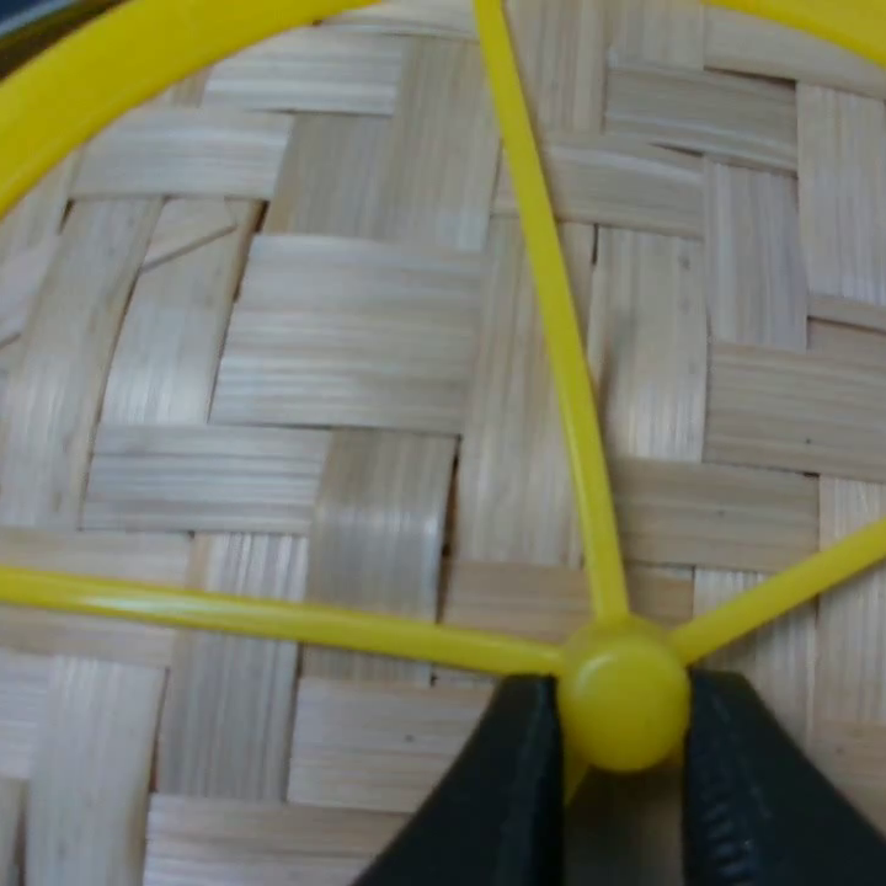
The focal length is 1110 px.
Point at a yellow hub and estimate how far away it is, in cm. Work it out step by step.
Pixel: (622, 672)
Edge pixels: (624, 622), (624, 772)
Size in pixels = 772 - 622 = 150 px
Real size ~ 1.6 cm
Depth = focal length * real size / size in pixels = 1110 * 1.6 / 150 = 11.8 cm
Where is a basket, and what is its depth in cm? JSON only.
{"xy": [380, 367], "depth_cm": 13.9}
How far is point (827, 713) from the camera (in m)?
0.130
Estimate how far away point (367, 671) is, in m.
0.131
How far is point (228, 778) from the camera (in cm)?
12.7
